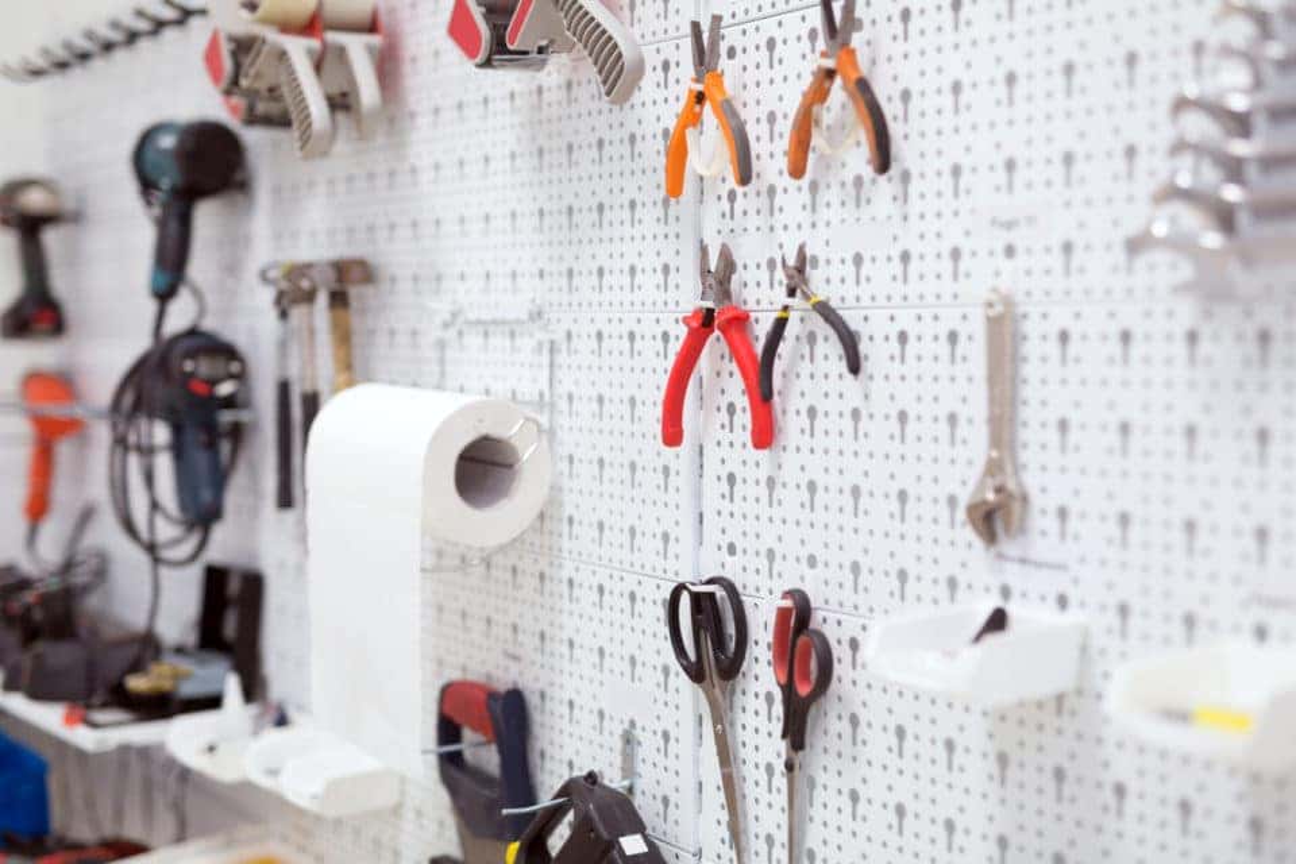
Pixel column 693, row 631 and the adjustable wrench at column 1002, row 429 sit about 0.38m from each other.
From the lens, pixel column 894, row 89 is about 1.73m away.
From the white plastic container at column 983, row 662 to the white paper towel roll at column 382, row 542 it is 0.69m.
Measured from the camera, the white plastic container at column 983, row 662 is 1.56m away.
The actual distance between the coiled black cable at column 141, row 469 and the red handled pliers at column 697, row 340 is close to 1.27m.
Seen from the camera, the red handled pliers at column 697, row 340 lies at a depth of 1.86m.
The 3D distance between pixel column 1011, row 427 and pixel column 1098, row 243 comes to 0.16m.
